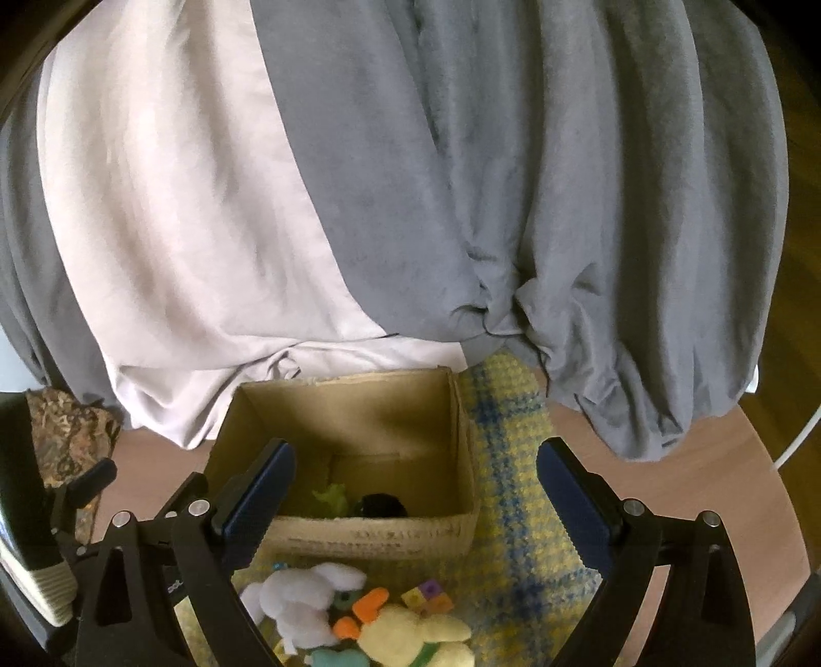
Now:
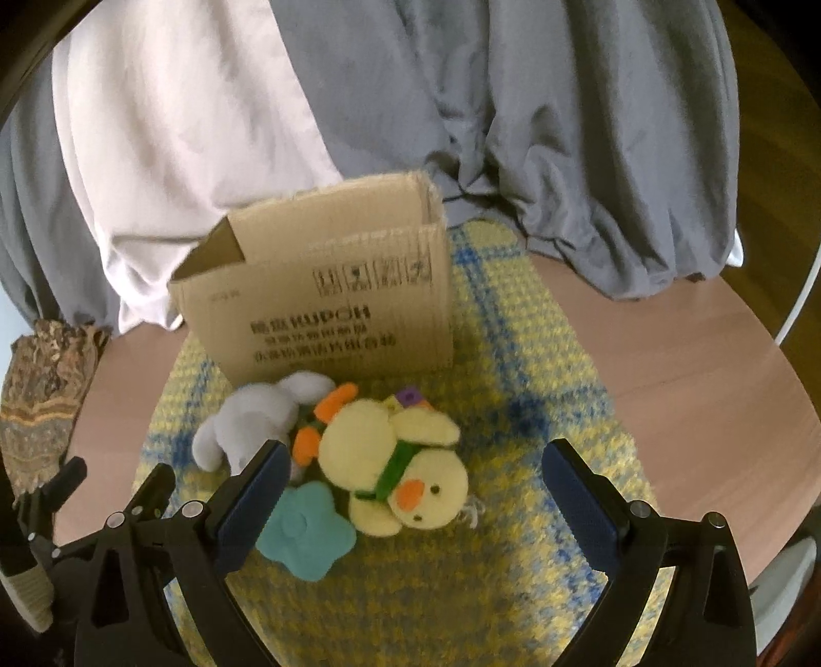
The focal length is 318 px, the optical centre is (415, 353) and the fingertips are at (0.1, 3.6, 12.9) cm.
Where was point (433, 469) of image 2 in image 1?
[449, 661]
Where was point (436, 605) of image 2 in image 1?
out of view
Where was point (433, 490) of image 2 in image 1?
out of view
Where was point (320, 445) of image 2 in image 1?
[359, 636]
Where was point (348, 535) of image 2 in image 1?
out of view
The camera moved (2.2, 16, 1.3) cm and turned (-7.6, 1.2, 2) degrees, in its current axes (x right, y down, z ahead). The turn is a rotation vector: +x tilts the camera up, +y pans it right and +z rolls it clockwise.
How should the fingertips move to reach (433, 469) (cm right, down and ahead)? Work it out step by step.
In image 1: (449, 661)
Lens distortion: too large to triangulate
Depth ~ 18.9 cm
Right of the camera ~ 1.1 cm
Down from the camera ~ 7.3 cm
From the fingertips = (right, down, depth) - fingertips = (1.1, 7.3, 18.9) - (0.1, 3.6, 12.9) = (1.0, 3.7, 6.0) cm
Would the fingertips close on that exact spot? no
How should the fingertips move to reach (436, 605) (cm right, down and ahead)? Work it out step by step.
In image 1: out of view, so can't triangulate
Depth ~ 16.5 cm
Right of the camera ~ 1.4 cm
Down from the camera ~ 17.1 cm
From the fingertips = (right, down, depth) - fingertips = (1.4, 17.1, 16.5) - (0.1, 3.6, 12.9) = (1.3, 13.5, 3.6) cm
Would the fingertips close on that exact spot? no
